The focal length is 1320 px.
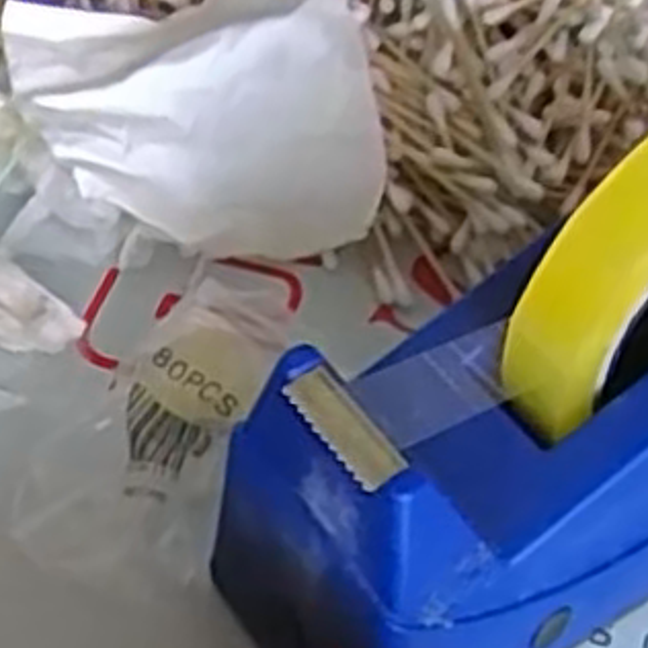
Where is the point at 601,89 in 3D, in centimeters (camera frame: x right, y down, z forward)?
(9.2, -7.7, 44.3)

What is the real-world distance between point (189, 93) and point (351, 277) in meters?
0.081

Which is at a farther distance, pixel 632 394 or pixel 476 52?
pixel 476 52

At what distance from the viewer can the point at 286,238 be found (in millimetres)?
433

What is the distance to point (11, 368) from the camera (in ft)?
1.329

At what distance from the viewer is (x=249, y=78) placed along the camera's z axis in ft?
1.440

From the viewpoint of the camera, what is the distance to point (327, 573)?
29.3 centimetres

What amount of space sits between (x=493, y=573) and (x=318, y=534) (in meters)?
0.039

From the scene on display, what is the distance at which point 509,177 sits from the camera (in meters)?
0.424

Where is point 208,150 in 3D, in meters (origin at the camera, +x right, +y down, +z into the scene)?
(-0.038, -0.057, 0.438)

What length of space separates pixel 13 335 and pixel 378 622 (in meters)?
0.172

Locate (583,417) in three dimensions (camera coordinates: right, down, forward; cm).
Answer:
(6.0, 2.2, 30.7)

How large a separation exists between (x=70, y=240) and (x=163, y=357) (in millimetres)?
91

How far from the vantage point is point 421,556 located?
0.887 ft

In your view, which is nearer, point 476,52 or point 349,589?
point 349,589

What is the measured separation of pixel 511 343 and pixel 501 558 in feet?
0.159

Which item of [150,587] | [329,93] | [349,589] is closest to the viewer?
[349,589]

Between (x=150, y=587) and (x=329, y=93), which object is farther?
(x=329, y=93)

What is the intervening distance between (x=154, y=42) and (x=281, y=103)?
50 millimetres

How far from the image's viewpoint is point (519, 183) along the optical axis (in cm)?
41.8

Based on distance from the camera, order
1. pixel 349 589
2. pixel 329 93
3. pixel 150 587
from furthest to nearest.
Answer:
pixel 329 93, pixel 150 587, pixel 349 589

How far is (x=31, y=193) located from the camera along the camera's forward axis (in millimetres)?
438

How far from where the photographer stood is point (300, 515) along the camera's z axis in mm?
296
